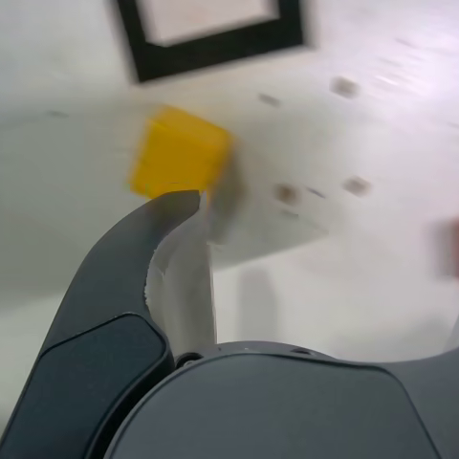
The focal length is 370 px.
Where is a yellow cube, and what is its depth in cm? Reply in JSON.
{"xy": [184, 153], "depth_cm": 18.3}
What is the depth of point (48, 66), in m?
0.211
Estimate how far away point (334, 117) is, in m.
0.197
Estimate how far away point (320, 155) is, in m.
0.208
